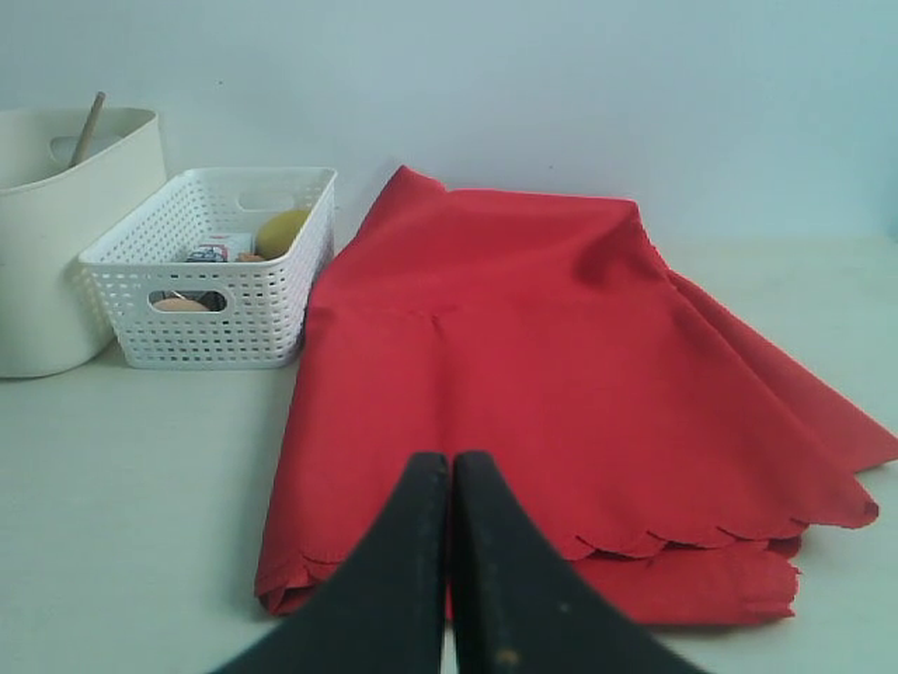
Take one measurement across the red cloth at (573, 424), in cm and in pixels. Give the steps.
Physical span ≈ 34.2 cm
Edge pixels: (297, 384), (869, 467)
Span in pixels = √((869 − 297)² + (467 − 384)²) = 578 px
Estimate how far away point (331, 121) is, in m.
0.641
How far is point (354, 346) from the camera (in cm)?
49.4
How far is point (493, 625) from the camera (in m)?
0.068
